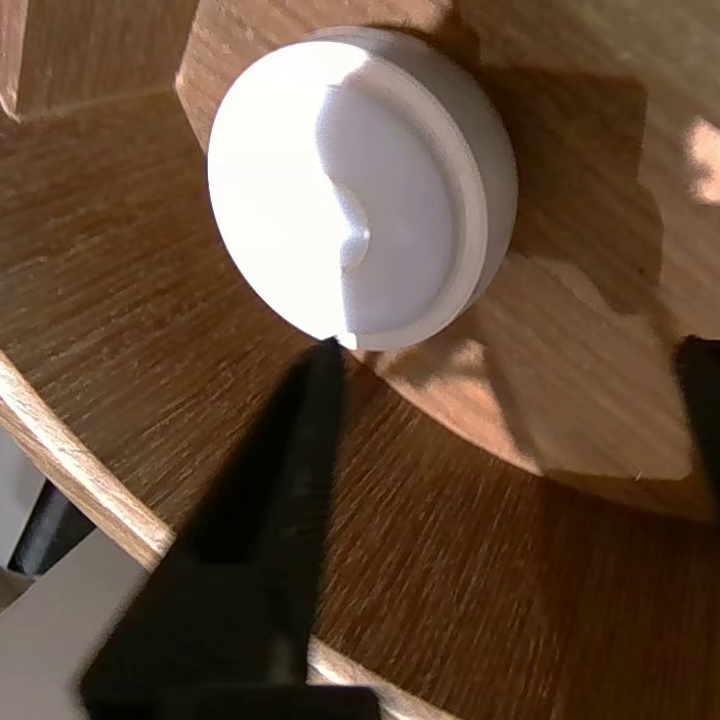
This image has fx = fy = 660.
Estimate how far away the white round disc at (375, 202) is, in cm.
15.0
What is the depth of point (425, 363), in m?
0.240
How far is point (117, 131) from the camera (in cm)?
20.2
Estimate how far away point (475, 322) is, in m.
0.224
